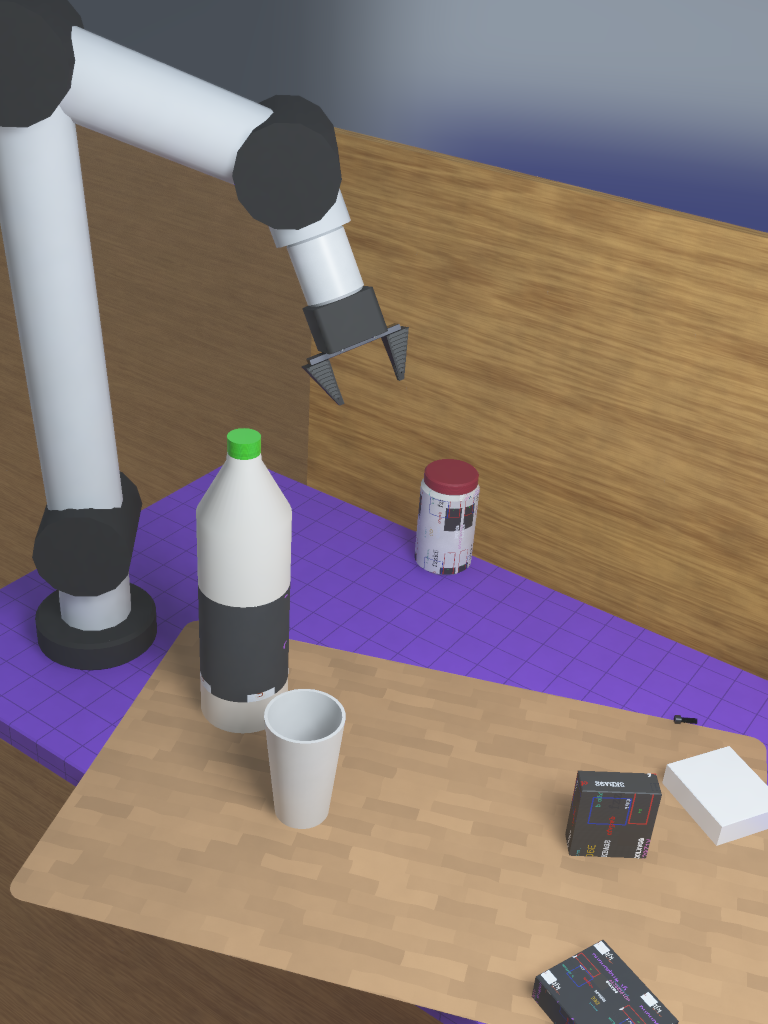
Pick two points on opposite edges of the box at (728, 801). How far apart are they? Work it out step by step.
Actual span ≈ 9.0 cm
Opposite edges: (691, 757), (755, 832)
Apparent span = √((755 − 691)² + (832 − 757)²) = 99 px
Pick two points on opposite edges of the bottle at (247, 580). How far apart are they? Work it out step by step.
Actual span ≈ 8.4 cm
Opposite edges: (198, 580), (289, 580)
Apparent span = 289 − 198 = 91 px
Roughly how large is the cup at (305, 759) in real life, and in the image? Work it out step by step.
Actual span ≈ 12.7 cm
Opposite edges: (305, 689), (305, 828)
Apparent span = 828 − 689 = 139 px
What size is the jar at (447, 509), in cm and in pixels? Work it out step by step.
Actual span ≈ 13.8 cm
Opposite edges: (440, 574), (453, 459)
Apparent span = √((453 − 440)² + (574 − 459)²) = 116 px
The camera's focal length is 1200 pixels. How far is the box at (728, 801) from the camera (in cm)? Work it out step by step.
Depth = focal length × actual span / apparent span = 1200 × 9.0 / 99 = 109.1 cm
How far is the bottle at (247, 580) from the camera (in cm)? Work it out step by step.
Depth = focal length × actual span / apparent span = 1200 × 8.4 / 91 = 110.8 cm
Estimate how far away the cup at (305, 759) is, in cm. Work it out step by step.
Depth = focal length × actual span / apparent span = 1200 × 12.7 / 139 = 109.6 cm
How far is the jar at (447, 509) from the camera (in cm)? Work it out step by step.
Depth = focal length × actual span / apparent span = 1200 × 13.8 / 116 = 142.8 cm
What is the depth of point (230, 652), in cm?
113.6
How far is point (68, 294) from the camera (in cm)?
106.7
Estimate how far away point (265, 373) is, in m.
3.780
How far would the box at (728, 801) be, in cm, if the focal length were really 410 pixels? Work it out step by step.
Depth = focal length × actual span / apparent span = 410 × 9.0 / 99 = 37.3 cm
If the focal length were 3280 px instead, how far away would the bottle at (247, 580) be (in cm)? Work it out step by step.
Depth = focal length × actual span / apparent span = 3280 × 8.4 / 91 = 302.8 cm
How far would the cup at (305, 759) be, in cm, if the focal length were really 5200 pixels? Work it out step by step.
Depth = focal length × actual span / apparent span = 5200 × 12.7 / 139 = 475.1 cm
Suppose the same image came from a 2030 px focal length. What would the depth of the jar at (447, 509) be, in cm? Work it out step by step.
Depth = focal length × actual span / apparent span = 2030 × 13.8 / 116 = 241.5 cm
